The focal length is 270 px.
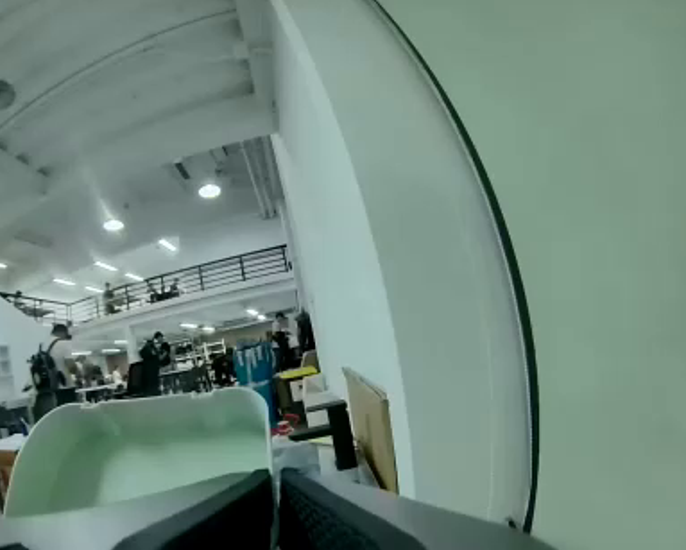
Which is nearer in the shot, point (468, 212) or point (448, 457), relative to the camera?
point (448, 457)

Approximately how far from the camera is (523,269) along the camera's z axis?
1.501 ft

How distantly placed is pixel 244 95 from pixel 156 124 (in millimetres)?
732

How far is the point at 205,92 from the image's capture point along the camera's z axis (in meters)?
1.729

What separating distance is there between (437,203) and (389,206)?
93 millimetres

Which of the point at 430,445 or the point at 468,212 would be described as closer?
the point at 430,445

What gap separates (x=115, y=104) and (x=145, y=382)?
2597 mm

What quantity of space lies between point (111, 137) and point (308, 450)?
2.594m

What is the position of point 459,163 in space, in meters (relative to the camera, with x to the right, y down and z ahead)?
(0.231, -0.220, 0.531)

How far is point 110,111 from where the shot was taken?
1.447 m

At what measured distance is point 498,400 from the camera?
43.8 centimetres

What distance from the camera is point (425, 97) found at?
567 mm

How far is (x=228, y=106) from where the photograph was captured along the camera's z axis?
1.890m

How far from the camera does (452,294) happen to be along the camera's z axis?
464 mm

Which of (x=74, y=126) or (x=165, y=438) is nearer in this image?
(x=165, y=438)

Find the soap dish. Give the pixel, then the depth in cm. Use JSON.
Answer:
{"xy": [137, 452], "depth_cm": 9.5}

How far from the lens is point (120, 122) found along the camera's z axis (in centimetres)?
157.3

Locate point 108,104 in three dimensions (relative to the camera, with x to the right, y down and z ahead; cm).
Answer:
(-157.0, -134.7, 139.6)
